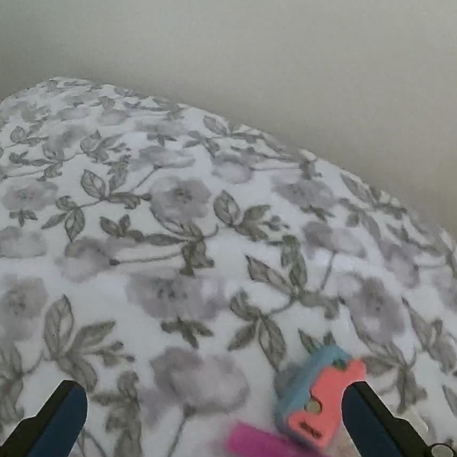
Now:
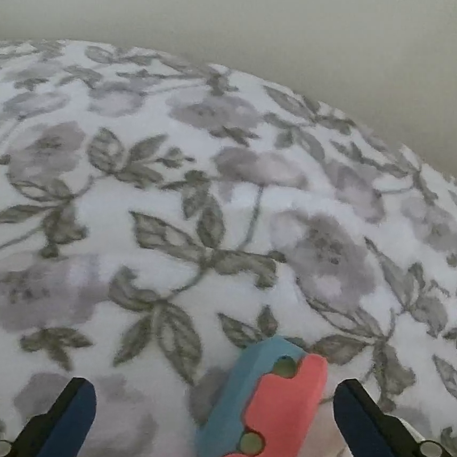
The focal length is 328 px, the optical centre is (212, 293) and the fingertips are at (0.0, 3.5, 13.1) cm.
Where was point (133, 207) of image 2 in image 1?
[247, 253]
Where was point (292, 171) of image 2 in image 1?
[355, 244]
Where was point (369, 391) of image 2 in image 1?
[385, 398]
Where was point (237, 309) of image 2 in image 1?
[311, 329]
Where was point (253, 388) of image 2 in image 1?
[317, 374]
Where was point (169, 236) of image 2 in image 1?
[270, 276]
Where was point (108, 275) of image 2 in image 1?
[230, 293]
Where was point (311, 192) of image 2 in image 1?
[367, 260]
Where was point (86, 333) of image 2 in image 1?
[210, 327]
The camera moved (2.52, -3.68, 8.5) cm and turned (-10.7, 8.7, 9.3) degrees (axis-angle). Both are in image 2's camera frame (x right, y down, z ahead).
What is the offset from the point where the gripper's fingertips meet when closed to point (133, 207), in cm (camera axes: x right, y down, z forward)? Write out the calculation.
Match in image 1: (247, 253)
Lens distortion: too large to triangulate
Estimated depth ≈ 18.9 cm
Right of the camera ≈ -4.8 cm
Down from the camera ≈ -5.2 cm
From the fingertips = (right, down, depth) - fingertips = (-4.8, -5.2, 18.9) - (0.0, 3.5, 13.1) = (-4.8, -8.7, 5.8) cm
If I closed now, would that point be between the fingertips? no
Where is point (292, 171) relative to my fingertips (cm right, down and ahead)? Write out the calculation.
Match in image 1: (355, 244)
Lens distortion: too large to triangulate
Estimated depth ≈ 22.3 cm
Right of the camera ≈ 5.8 cm
Down from the camera ≈ -9.0 cm
From the fingertips = (right, down, depth) - fingertips = (5.8, -9.0, 22.3) - (0.0, 3.5, 13.1) = (5.8, -12.5, 9.2) cm
If I closed now, would that point be between the fingertips? no
